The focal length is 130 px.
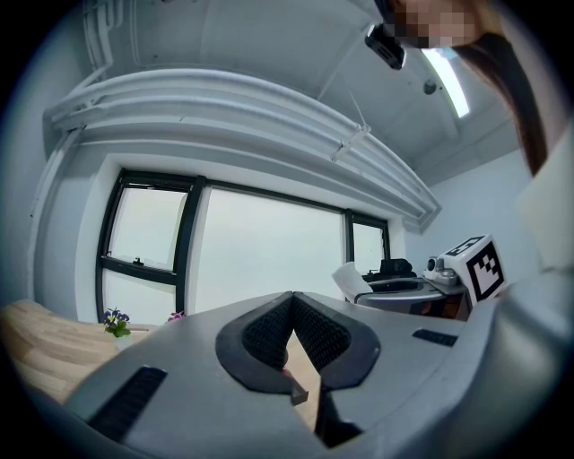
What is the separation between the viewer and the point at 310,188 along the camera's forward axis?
1.18m

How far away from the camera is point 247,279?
1100 mm

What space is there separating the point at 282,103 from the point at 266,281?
132.9 centimetres

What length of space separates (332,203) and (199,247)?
4.615 feet

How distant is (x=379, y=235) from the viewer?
184.7 centimetres

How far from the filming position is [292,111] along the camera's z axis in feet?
2.27

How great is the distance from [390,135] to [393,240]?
184.2 centimetres

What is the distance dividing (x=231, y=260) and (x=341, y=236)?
1.23 meters

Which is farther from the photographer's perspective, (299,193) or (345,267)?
(299,193)

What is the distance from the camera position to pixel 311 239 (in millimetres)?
1401

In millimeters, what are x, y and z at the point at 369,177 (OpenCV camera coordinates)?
(869, -552, 1277)

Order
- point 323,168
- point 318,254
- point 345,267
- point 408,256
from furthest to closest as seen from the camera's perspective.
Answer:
point 408,256
point 318,254
point 323,168
point 345,267

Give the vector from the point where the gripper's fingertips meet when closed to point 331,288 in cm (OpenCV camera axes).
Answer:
(46.0, 60.8, 127.5)

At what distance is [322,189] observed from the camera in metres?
1.19

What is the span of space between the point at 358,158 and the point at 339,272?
1.21 m

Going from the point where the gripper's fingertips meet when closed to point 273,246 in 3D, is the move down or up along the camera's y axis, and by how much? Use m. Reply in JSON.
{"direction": "down", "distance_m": 0.112}

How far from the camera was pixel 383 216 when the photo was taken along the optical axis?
5.618 ft

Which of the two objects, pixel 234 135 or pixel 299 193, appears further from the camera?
pixel 299 193

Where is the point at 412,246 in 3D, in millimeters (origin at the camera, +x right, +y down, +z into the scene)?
(1965, 299, 1713)

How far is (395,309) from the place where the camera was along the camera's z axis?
0.355ft

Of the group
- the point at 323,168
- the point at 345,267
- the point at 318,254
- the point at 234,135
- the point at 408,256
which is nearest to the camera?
the point at 345,267

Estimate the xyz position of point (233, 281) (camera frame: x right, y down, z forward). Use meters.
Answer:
(-0.467, 0.454, 1.053)

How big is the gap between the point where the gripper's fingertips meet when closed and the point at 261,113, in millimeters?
1008

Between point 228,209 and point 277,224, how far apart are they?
1.574 feet

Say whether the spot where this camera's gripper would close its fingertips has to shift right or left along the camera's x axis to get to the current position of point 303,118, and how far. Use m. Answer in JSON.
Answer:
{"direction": "right", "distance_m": 0.089}

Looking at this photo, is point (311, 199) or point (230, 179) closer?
point (230, 179)

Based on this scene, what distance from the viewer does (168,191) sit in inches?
37.18
